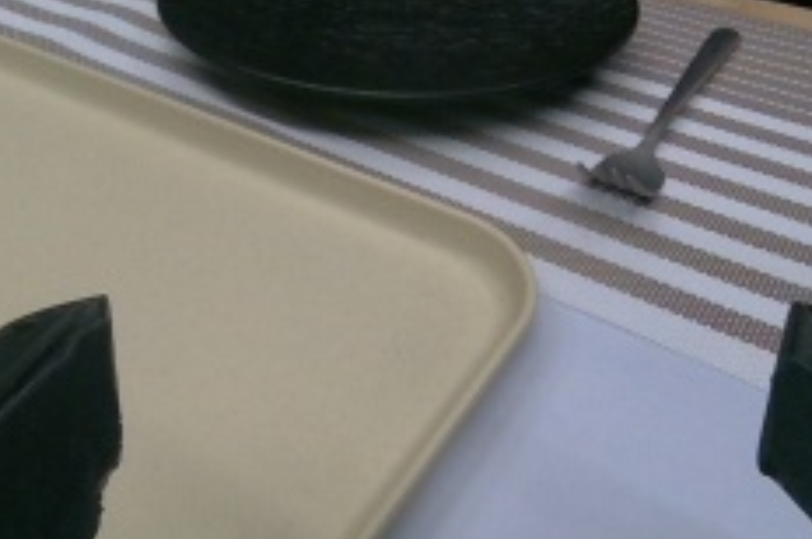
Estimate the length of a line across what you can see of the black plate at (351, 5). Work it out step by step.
Actual size ≈ 20.1 cm
Edge pixels: (159, 5), (635, 5)
Apparent size = 635 − 159 = 476 px
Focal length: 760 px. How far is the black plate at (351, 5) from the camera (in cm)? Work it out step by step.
Distance from the camera = focal length × actual size / apparent size = 760 × 20.1 / 476 = 32.1 cm
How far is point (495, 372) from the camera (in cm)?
18.4
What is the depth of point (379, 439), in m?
0.182
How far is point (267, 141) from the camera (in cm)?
25.4
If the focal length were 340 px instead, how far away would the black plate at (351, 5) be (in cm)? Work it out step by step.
Distance from the camera = focal length × actual size / apparent size = 340 × 20.1 / 476 = 14.4 cm
